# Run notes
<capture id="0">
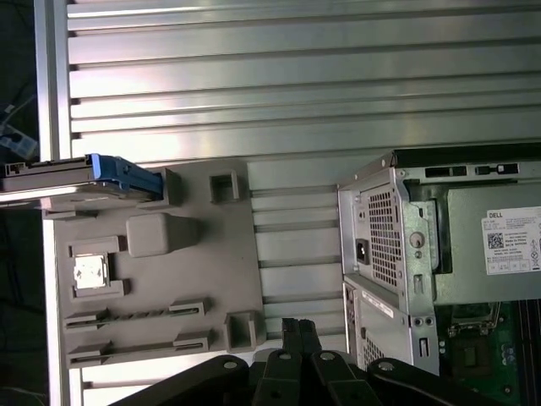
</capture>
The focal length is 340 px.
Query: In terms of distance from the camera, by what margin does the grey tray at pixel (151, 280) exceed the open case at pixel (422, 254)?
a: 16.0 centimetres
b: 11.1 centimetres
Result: a
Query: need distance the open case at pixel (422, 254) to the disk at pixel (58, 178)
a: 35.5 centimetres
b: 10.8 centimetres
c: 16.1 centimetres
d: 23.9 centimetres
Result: d
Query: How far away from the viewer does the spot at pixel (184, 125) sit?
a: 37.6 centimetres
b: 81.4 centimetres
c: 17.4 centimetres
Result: a
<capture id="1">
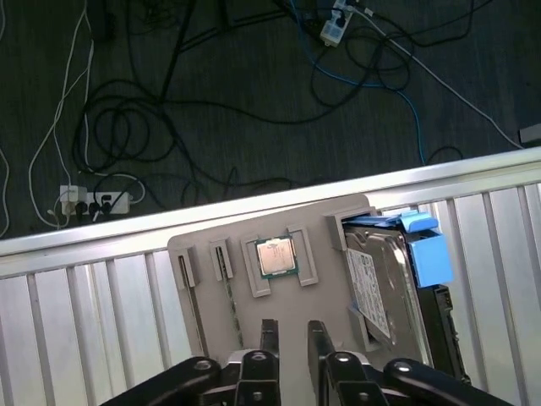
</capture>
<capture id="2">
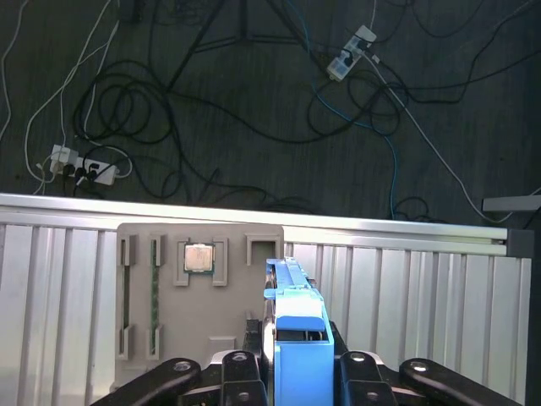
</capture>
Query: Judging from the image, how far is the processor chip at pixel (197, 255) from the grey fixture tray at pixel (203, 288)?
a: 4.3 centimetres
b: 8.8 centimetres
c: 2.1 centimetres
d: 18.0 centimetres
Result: a
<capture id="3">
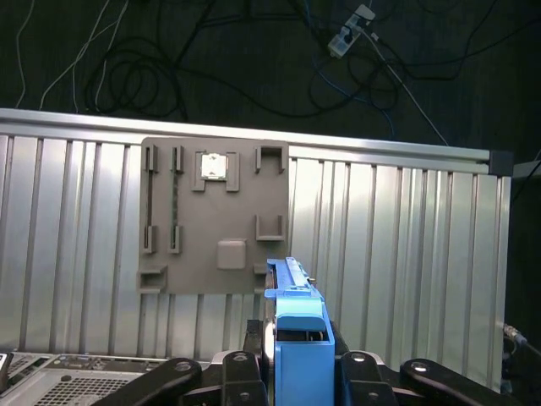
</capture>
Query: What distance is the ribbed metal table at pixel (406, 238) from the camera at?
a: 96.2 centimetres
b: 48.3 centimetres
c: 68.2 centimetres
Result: b
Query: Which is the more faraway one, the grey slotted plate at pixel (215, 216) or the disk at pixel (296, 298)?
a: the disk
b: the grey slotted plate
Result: b
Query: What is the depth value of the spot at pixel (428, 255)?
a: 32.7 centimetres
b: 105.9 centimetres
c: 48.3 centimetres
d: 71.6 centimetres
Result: c
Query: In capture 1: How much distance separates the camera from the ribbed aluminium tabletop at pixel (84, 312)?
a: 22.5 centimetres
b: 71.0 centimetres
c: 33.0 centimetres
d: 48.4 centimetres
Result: c
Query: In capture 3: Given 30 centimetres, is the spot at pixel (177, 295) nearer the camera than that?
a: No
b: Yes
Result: a
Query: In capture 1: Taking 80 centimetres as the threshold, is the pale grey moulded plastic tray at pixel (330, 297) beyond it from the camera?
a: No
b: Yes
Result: a
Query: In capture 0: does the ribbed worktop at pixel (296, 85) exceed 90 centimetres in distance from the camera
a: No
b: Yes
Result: a
